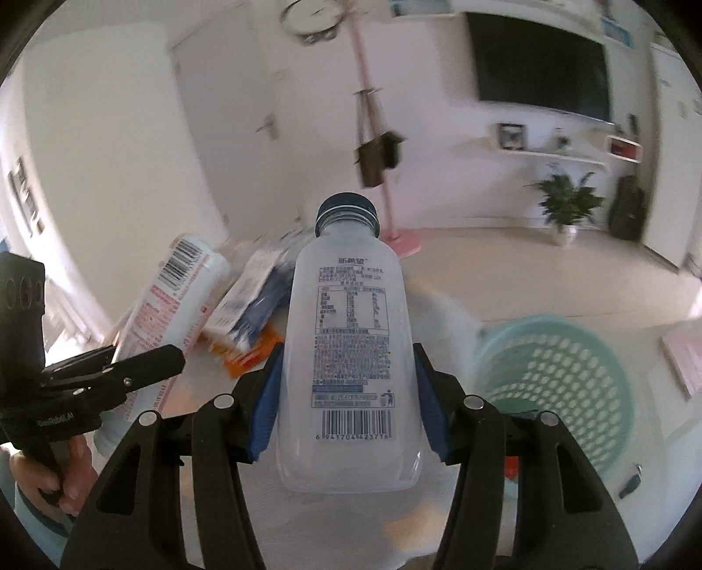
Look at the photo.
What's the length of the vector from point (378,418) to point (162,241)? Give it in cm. 214 cm
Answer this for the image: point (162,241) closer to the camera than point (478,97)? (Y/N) N
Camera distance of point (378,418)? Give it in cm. 8 cm
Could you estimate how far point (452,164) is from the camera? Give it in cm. 154 cm
